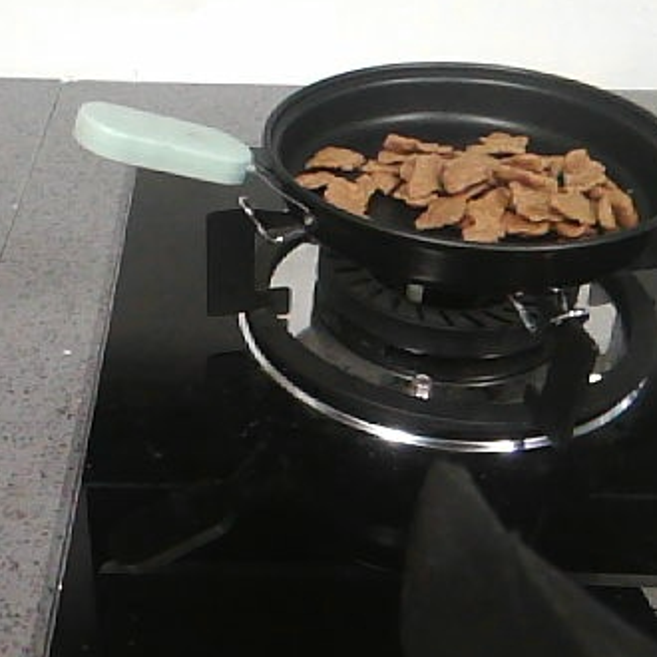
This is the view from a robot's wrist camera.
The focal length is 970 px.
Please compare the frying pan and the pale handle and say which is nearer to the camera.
pale handle

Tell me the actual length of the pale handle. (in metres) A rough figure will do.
0.06

